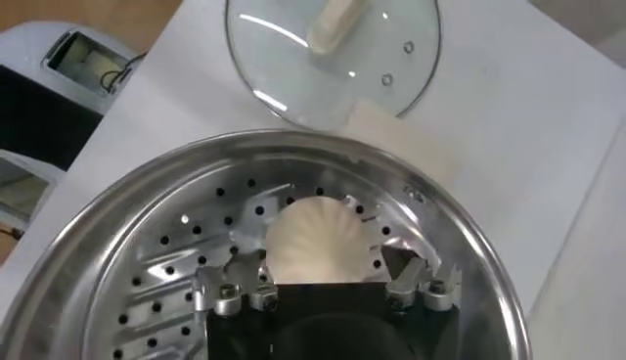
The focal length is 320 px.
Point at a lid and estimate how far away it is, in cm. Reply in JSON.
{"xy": [307, 82], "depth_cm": 41.2}
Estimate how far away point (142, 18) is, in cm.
107.7
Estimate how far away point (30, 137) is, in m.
0.713
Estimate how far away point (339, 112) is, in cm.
41.6
